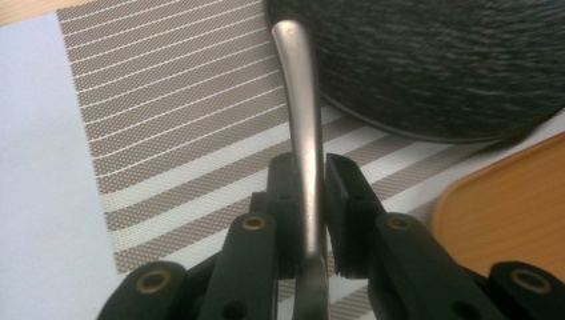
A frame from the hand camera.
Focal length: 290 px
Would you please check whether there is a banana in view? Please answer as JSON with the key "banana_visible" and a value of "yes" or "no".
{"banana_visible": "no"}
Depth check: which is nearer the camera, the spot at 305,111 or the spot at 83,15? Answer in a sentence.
In the comparison between the spot at 305,111 and the spot at 83,15, the closer to the camera is the spot at 305,111.
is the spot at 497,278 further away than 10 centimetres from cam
Nope.
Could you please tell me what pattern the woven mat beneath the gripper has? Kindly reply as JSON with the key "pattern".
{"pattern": "stripes"}
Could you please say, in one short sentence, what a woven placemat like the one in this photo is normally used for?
It is normally used to protect a table beneath plates and dishes.
